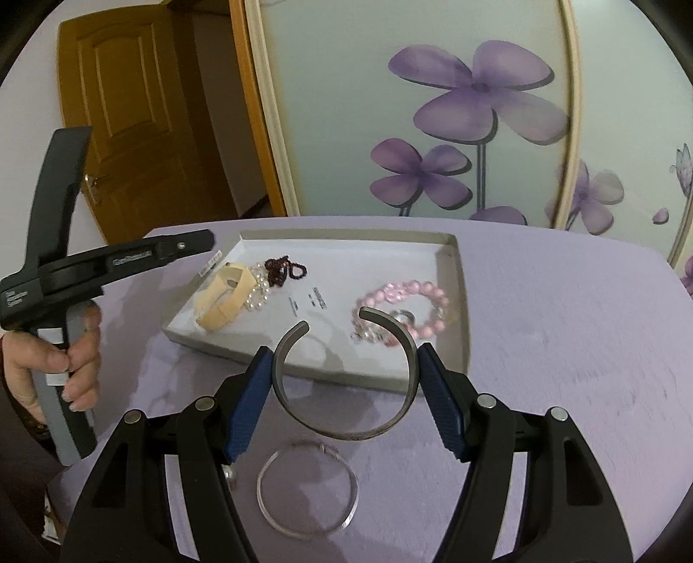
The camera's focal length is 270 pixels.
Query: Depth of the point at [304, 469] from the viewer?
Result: About 144 mm.
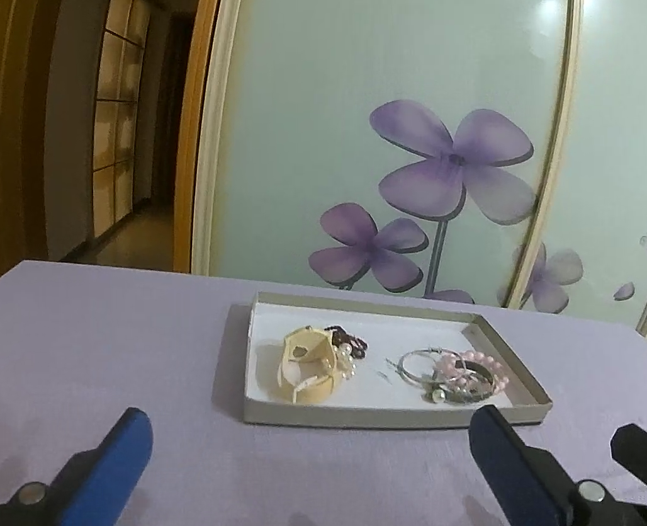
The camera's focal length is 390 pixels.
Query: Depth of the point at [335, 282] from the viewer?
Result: About 909 mm.
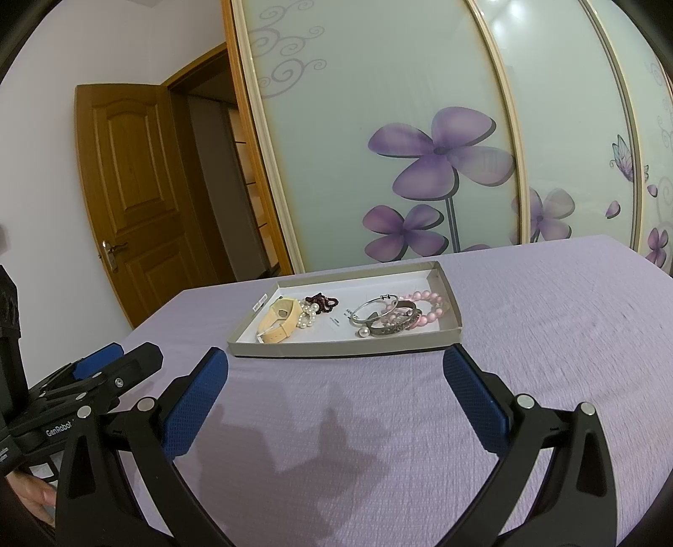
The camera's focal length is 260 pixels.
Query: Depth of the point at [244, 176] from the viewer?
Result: About 2540 mm.
